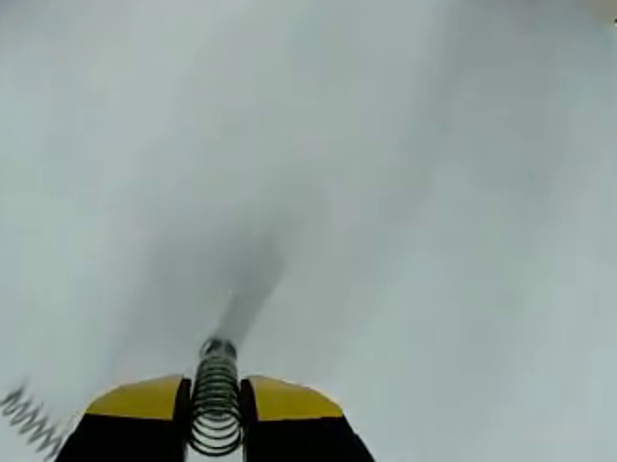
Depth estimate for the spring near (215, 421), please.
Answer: Its depth is about 0.104m.
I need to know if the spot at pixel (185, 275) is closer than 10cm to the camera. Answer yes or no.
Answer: no
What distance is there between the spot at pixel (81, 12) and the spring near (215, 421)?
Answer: Approximately 0.204m.
